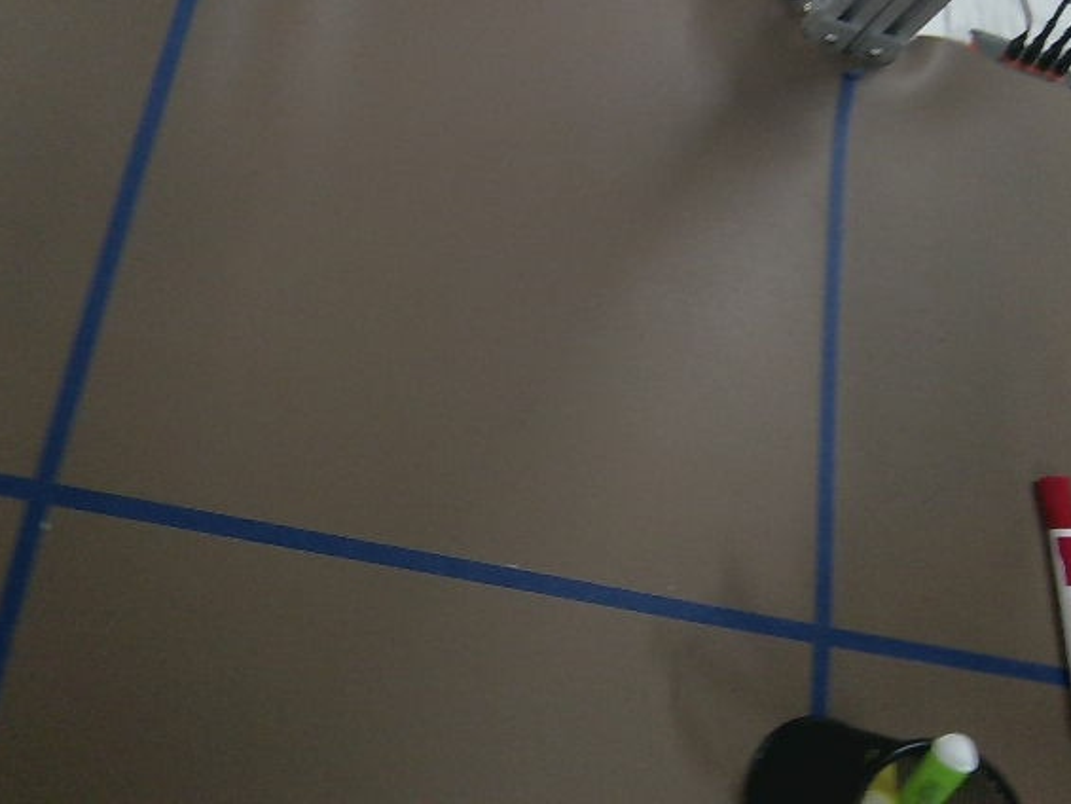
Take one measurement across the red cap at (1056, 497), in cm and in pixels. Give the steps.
Physical size ≈ 3.0 cm
Opposite edges: (1054, 477), (1060, 528)
Size in the image = √((1060 - 1054)² + (528 - 477)²) = 51 px
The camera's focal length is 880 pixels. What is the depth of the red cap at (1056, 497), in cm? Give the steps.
Distance from the camera = focal length · physical size / size in the image = 880 · 3.0 / 51 = 51.8 cm
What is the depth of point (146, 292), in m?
0.451
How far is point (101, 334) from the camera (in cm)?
44.2
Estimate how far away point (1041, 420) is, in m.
0.533
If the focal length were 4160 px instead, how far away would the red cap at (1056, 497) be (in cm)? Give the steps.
Distance from the camera = focal length · physical size / size in the image = 4160 · 3.0 / 51 = 244.7 cm
